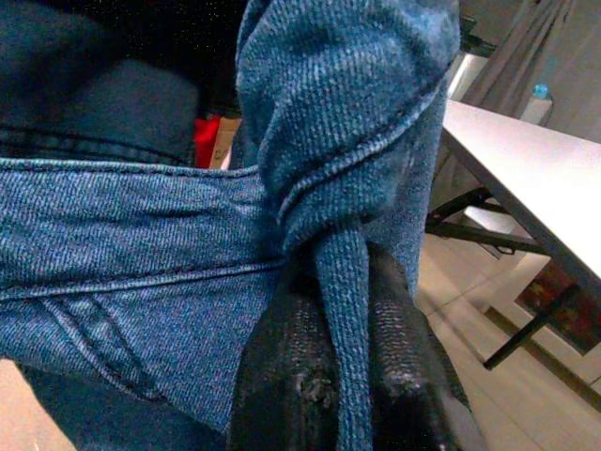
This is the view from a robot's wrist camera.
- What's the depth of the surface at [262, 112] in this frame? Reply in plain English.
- The picture puts the surface at [262, 112] at a depth of 7.5 cm.
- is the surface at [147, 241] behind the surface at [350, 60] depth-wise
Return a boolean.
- True
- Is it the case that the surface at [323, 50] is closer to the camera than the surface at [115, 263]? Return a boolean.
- True
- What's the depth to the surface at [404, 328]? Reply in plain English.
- The distance between the lens and the surface at [404, 328] is 6.1 cm.
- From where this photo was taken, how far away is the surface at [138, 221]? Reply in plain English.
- The surface at [138, 221] has a depth from the camera of 8.9 cm.
